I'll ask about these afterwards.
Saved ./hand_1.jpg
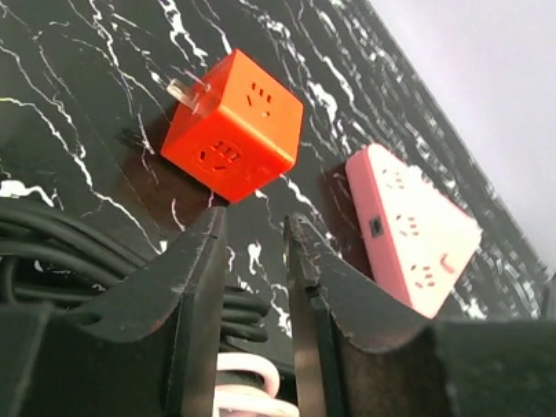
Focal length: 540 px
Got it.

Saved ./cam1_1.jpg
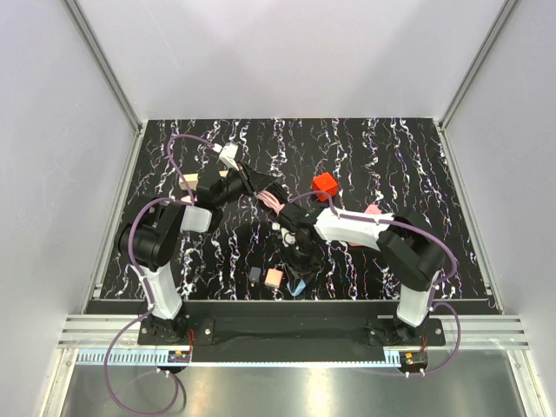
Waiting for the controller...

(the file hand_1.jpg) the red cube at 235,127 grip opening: 9 cm
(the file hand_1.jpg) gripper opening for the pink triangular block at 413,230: 12 cm
